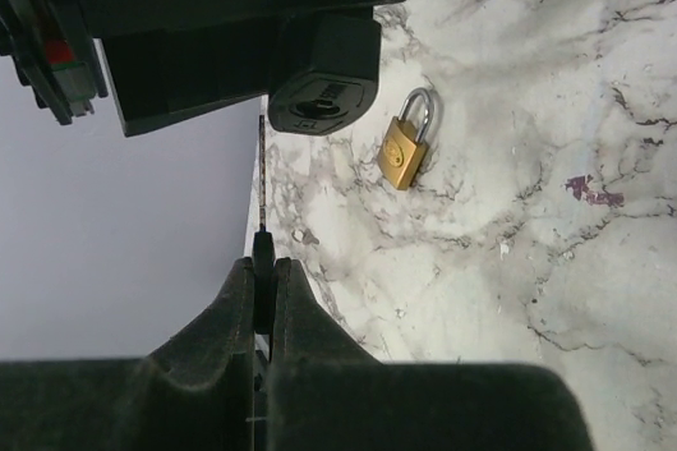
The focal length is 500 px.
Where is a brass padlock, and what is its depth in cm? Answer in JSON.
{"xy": [403, 151], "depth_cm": 29.5}
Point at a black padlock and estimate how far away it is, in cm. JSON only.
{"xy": [323, 86], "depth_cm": 13.3}
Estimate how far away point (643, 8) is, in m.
0.17
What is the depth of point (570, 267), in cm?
19.2
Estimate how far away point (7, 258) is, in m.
0.66
